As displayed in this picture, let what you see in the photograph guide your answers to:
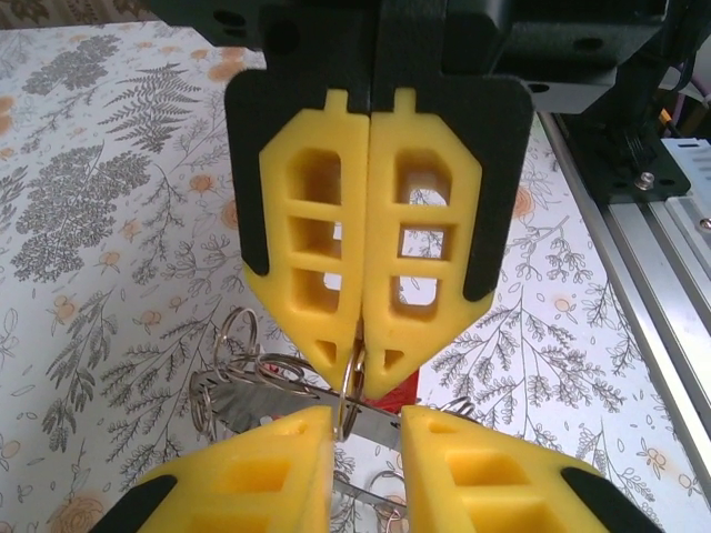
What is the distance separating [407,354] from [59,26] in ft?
2.496

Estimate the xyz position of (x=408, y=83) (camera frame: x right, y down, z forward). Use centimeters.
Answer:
(0.8, -3.0, 7.0)

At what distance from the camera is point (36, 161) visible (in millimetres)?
393

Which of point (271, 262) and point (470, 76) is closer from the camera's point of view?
point (470, 76)

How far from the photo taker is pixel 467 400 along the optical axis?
24.3 centimetres

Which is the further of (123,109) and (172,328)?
(123,109)

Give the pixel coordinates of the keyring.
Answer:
(353, 391)

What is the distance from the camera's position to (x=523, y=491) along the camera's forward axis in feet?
0.195

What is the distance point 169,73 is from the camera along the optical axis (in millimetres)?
471

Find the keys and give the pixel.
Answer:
(249, 402)

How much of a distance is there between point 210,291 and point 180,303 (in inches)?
0.83

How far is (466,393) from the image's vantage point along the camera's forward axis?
0.809ft

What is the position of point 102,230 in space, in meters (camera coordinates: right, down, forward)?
(-0.201, -0.029, 0.337)

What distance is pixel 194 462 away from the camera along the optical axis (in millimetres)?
68

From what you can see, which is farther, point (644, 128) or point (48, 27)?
point (48, 27)

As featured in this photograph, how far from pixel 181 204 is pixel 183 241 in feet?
0.134

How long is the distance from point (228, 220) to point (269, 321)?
0.100 metres

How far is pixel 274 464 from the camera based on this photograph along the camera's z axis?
0.072 metres

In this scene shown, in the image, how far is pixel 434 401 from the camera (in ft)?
0.803
